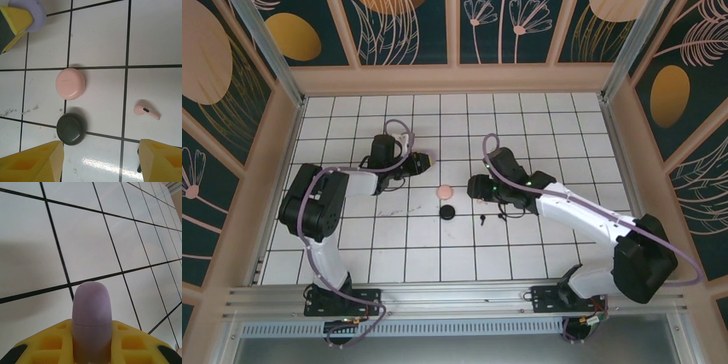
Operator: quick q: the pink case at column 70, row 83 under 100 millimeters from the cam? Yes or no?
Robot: no
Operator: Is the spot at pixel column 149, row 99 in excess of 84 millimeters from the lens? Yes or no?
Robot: yes
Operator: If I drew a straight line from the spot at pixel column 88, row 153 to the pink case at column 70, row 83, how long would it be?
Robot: 110 millimeters
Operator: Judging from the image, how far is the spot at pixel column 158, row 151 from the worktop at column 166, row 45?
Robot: 158 millimeters
